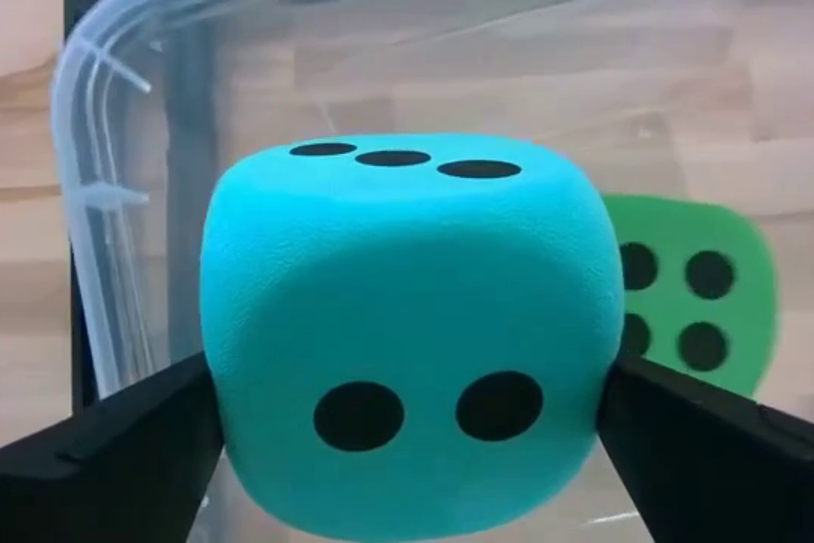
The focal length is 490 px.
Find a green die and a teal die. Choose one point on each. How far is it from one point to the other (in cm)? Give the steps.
Green die: pixel (697, 261), depth ≈ 16.9 cm
Teal die: pixel (415, 287), depth ≈ 7.6 cm
Difference across the image ≈ 10.8 cm
Depth difference = 16.9 - 7.6 = 9.3 cm
Straight-line distance = √(difference across the image² + depth difference²) = √(10.8² + 9.3²) = 14.3 cm
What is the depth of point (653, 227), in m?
0.174
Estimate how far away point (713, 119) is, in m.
0.249
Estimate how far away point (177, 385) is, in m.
0.082
